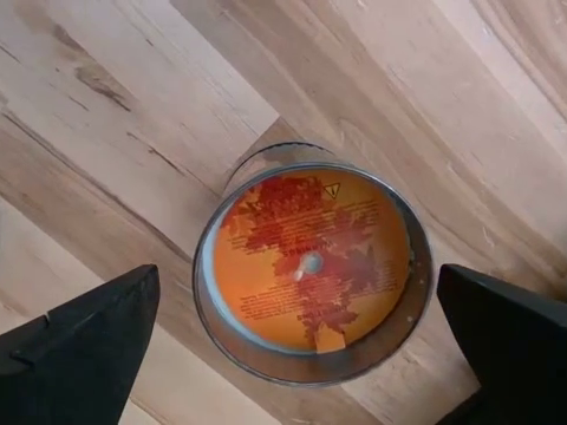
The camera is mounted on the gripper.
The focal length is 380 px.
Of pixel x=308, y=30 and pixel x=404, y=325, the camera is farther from pixel x=308, y=30.
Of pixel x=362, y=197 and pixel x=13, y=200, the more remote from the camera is pixel x=13, y=200.
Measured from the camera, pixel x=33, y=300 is 211mm away.
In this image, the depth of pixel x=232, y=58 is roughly 185mm.
